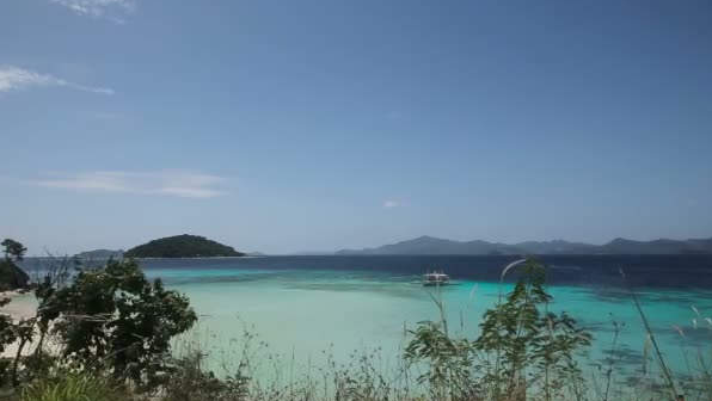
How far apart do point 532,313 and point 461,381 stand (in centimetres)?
85

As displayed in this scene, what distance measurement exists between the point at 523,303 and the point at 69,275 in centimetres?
514

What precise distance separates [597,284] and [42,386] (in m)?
4.50

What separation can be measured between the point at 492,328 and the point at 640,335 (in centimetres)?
1861

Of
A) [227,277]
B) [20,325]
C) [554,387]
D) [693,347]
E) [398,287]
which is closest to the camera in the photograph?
[554,387]

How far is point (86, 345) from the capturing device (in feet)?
18.2

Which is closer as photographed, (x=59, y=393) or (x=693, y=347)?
(x=59, y=393)

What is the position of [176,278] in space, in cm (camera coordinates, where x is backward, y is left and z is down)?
(-6451, 2366, 1033)

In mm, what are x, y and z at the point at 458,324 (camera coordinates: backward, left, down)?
(-21473, -4467, 5412)

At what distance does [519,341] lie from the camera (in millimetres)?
3626

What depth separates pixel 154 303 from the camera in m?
5.73

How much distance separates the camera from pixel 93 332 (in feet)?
18.3

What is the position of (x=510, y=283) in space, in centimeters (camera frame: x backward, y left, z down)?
(-5220, -1643, 884)

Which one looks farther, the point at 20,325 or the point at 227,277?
the point at 227,277

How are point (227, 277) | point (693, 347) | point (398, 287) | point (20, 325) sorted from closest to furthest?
point (20, 325), point (693, 347), point (398, 287), point (227, 277)

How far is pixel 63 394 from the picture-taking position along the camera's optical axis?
11.9 ft

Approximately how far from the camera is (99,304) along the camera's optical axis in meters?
5.61

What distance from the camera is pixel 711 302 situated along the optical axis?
1332 inches

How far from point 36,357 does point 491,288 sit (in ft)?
156

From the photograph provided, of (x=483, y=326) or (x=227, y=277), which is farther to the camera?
(x=227, y=277)

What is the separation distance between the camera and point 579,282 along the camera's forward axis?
170 ft

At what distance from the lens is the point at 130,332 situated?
553 centimetres

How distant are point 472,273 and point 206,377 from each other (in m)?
73.5
